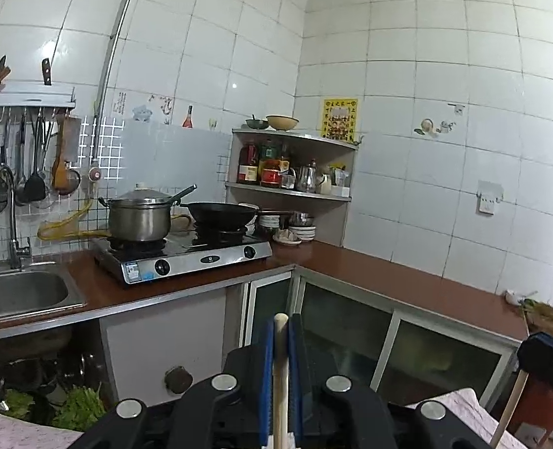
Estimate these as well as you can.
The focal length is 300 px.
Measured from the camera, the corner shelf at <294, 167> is 189 centimeters away.
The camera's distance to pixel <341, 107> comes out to 186 centimeters.
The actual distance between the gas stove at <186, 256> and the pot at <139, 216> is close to 22 centimeters.
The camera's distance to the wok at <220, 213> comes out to 129 centimeters.
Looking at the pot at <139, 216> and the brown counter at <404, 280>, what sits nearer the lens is the pot.
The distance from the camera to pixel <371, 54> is 169 centimeters.
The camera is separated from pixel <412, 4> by 146 centimeters.
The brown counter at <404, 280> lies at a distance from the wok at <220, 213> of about 90 centimeters.
